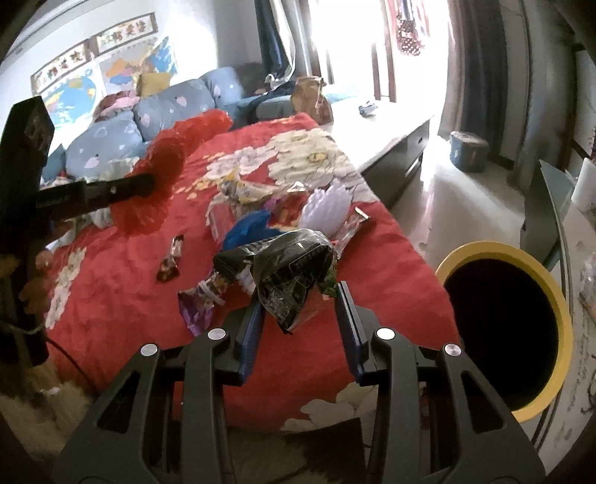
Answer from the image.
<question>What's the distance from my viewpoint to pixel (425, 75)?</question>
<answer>Approx. 1831 mm</answer>
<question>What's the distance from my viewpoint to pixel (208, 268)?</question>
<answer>Approx. 246 mm</answer>
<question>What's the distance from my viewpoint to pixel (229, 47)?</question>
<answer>Approx. 2340 mm</answer>
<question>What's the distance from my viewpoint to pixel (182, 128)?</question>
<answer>Approx. 165 mm</answer>
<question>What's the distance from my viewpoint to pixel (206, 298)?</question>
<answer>Approx. 186 mm</answer>
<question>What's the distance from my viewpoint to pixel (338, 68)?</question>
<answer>Approx. 2168 mm</answer>
